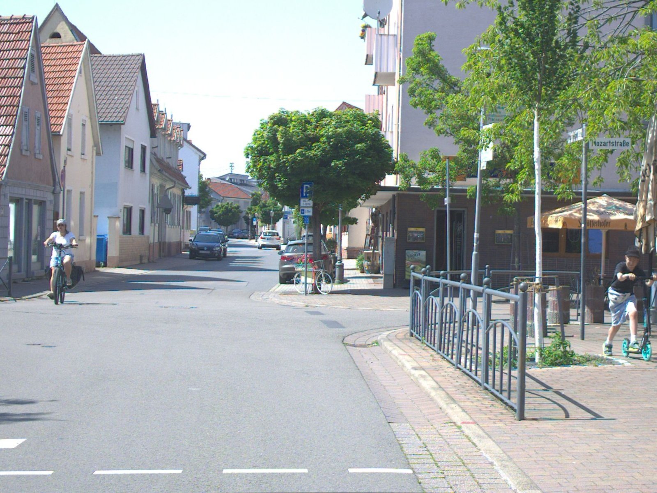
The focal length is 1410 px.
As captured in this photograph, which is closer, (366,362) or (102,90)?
(366,362)

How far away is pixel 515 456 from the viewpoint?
919cm

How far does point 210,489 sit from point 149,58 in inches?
2144

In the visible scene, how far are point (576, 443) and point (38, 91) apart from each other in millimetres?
32152

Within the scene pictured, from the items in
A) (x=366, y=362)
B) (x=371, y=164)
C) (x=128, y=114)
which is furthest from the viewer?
(x=128, y=114)

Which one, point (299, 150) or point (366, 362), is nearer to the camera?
point (366, 362)

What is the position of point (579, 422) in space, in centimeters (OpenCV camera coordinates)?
(191, 133, 1069)

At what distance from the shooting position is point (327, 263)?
1508 inches

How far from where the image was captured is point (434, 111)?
40378 millimetres

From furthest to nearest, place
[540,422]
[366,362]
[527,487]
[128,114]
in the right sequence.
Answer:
[128,114] > [366,362] > [540,422] > [527,487]

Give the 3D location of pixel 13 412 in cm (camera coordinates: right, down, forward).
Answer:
(-268, 140, 1195)

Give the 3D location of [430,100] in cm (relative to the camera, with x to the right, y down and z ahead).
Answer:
(249, -354, 3442)

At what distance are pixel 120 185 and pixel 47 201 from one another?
1602 cm

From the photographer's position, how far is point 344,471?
28.2 ft

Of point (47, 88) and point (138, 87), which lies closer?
point (47, 88)

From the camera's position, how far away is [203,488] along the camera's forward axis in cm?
796

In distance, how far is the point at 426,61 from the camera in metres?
35.3

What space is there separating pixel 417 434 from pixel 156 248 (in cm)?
5482

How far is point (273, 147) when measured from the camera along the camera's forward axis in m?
38.6

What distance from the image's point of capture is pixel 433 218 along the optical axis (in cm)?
4039

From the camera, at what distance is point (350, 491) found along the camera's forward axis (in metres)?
7.92

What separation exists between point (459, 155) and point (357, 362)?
2342cm

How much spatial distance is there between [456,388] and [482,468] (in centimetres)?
446
